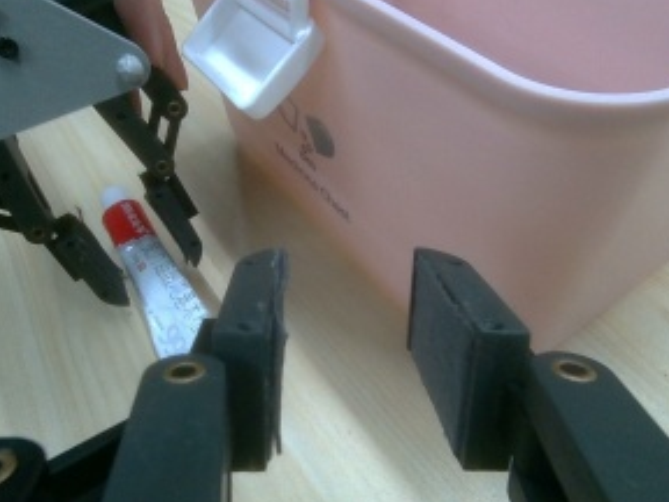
Where in the image do you see a white latch, and how far from the camera (in cm)?
[259, 40], 14.9 cm

Where in the image do you see the pink medicine chest, and how far from the camera (in cm)?
[507, 187], 11.7 cm

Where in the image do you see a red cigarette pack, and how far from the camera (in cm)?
This image doesn't seem to have a red cigarette pack in it.

